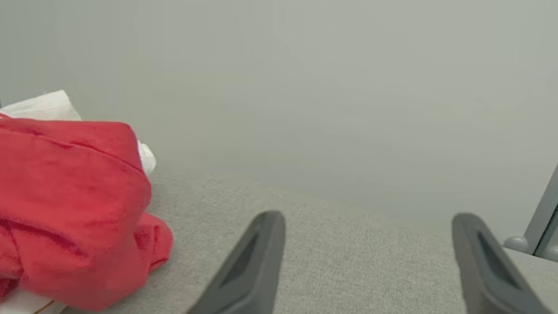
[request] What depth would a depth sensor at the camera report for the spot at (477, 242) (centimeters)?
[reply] 8.6 centimeters
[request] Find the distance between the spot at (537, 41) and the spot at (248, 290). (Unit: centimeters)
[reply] 64.6 centimeters
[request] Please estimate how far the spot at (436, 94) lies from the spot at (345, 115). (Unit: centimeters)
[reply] 14.7 centimeters
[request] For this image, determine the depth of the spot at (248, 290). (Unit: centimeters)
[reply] 8.2 centimeters
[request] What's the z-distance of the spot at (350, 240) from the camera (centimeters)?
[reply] 39.2 centimeters
